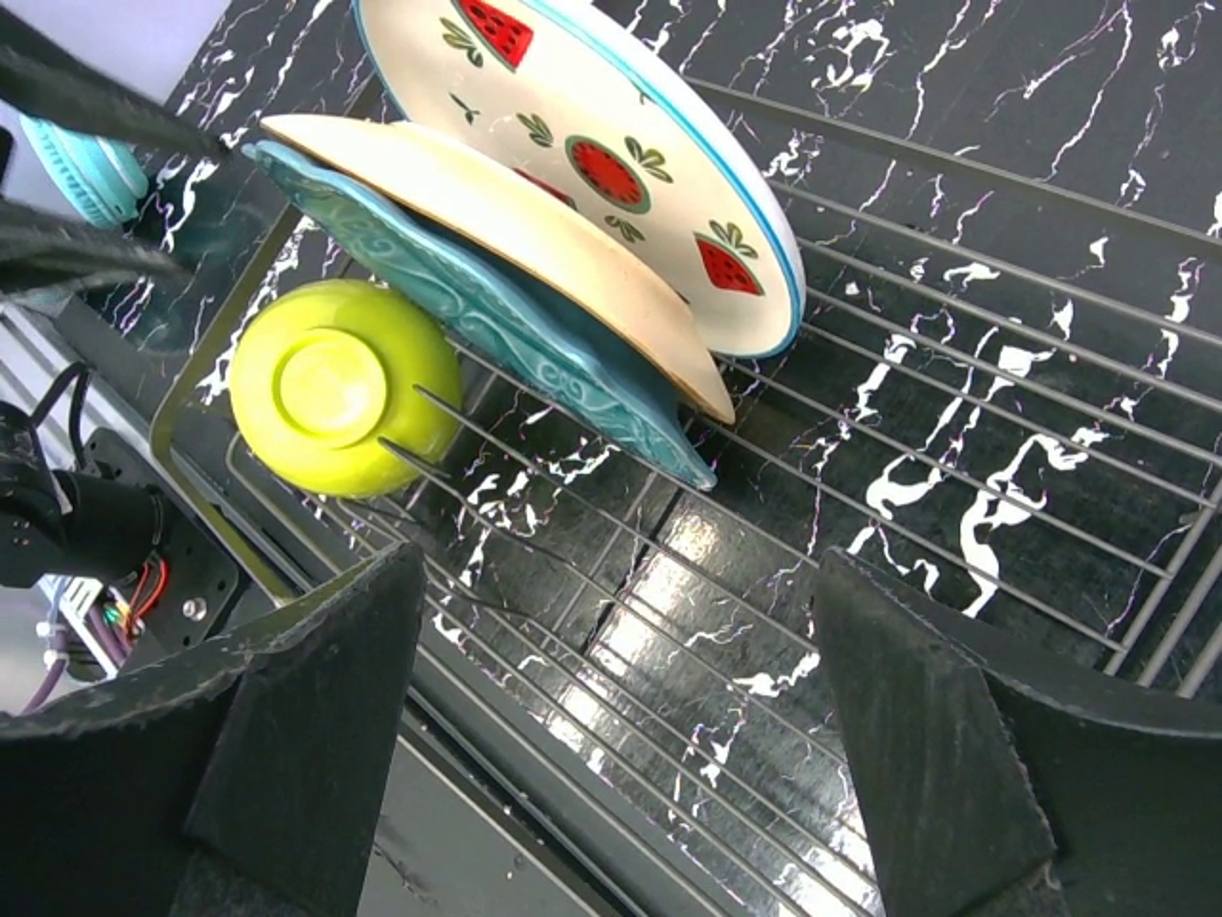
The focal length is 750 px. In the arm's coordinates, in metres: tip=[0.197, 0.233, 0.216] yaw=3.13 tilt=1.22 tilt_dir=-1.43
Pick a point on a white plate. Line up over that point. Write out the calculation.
White plate: at (545, 86)
Where the gripper would land: (788, 640)
Gap right in the picture ≈ -0.044 m
Gap up in the picture ≈ 0.182 m
Picture right, in the arm's axes = (cos(yaw), sin(yaw)) = (cos(3.13), sin(3.13)) = (-1.000, 0.012)
Picture up, in the arm's axes = (-sin(yaw), cos(yaw)) = (-0.012, -1.000)
Move = gap right × picture right + gap up × picture up = -0.044 × (-1.000, 0.012) + 0.182 × (-0.012, -1.000) = (0.042, -0.183) m
Goal = tip + move = (0.197, 0.233) + (0.042, -0.183) = (0.239, 0.050) m
Distance to move = √(0.042² + (-0.183)²) = 0.188 m
Lined up already (within 0.02 m)? 0.188 ≥ 0.02, so no
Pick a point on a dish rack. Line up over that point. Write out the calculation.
Dish rack: at (621, 600)
Where the gripper would land: (788, 640)
Gap right in the picture ≈ -0.081 m
Gap up in the picture ≈ 0.023 m
Picture right, in the arm's axes = (cos(yaw), sin(yaw)) = (cos(3.13), sin(3.13)) = (-1.000, 0.012)
Picture up, in the arm's axes = (-sin(yaw), cos(yaw)) = (-0.012, -1.000)
Move = gap right × picture right + gap up × picture up = -0.081 × (-1.000, 0.012) + 0.023 × (-0.012, -1.000) = (0.081, -0.024) m
Goal = tip + move = (0.197, 0.233) + (0.081, -0.024) = (0.278, 0.209) m
Distance to move = √(0.081² + (-0.024)²) = 0.084 m
Lined up already (within 0.02 m)? 0.084 ≥ 0.02, so no
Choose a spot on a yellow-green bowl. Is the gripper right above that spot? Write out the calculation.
Yellow-green bowl: at (333, 362)
Where the gripper would land: (788, 640)
Gap right in the picture ≈ -0.168 m
Gap up in the picture ≈ 0.117 m
Picture right, in the arm's axes = (cos(yaw), sin(yaw)) = (cos(3.13), sin(3.13)) = (-1.000, 0.012)
Picture up, in the arm's axes = (-sin(yaw), cos(yaw)) = (-0.012, -1.000)
Move = gap right × picture right + gap up × picture up = -0.168 × (-1.000, 0.012) + 0.117 × (-0.012, -1.000) = (0.167, -0.119) m
Goal = tip + move = (0.197, 0.233) + (0.167, -0.119) = (0.364, 0.114) m
Distance to move = √(0.167² + (-0.119)²) = 0.205 m
Lined up (within 0.02 m)? 0.205 ≥ 0.02, so no
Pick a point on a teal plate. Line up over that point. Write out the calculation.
Teal plate: at (516, 319)
Where the gripper would land: (788, 640)
Gap right in the picture ≈ -0.033 m
Gap up in the picture ≈ 0.070 m
Picture right, in the arm's axes = (cos(yaw), sin(yaw)) = (cos(3.13), sin(3.13)) = (-1.000, 0.012)
Picture up, in the arm's axes = (-sin(yaw), cos(yaw)) = (-0.012, -1.000)
Move = gap right × picture right + gap up × picture up = -0.033 × (-1.000, 0.012) + 0.070 × (-0.012, -1.000) = (0.032, -0.070) m
Goal = tip + move = (0.197, 0.233) + (0.032, -0.070) = (0.229, 0.163) m
Distance to move = √(0.032² + (-0.070)²) = 0.077 m
Lined up already (within 0.02 m)? 0.077 ≥ 0.02, so no
